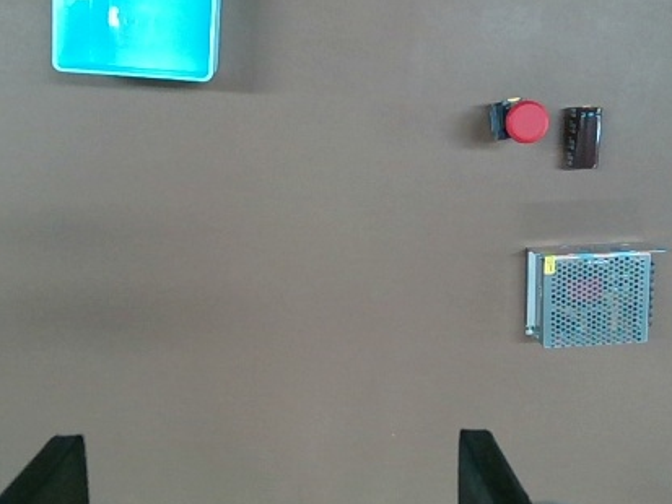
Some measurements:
- true distance point (661, 277) to the cyan-blue box at pixel (135, 15) (mm): 607
- red button visible: yes
- distance from camera to point (667, 116) (mm): 642
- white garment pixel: no white garment in this image
